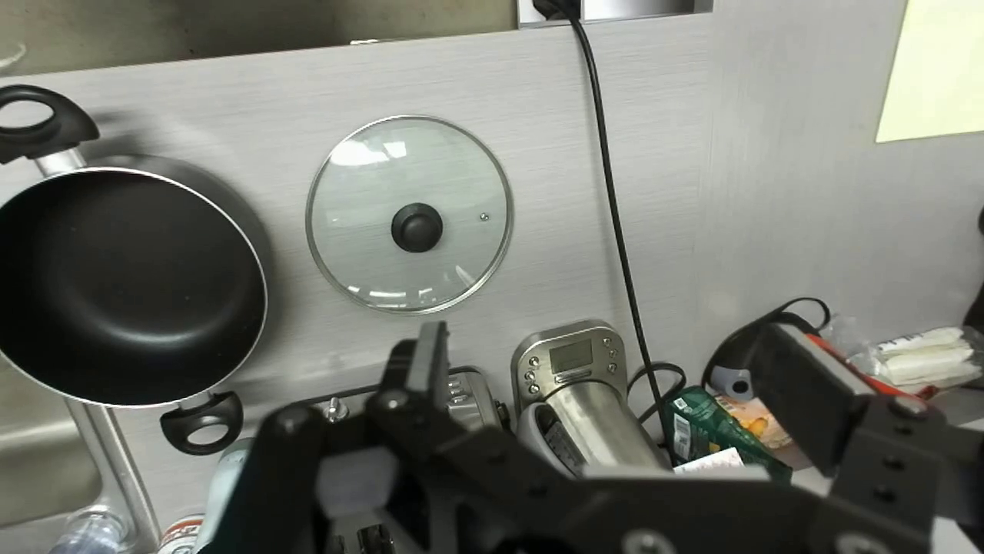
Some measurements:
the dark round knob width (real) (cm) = 5.9
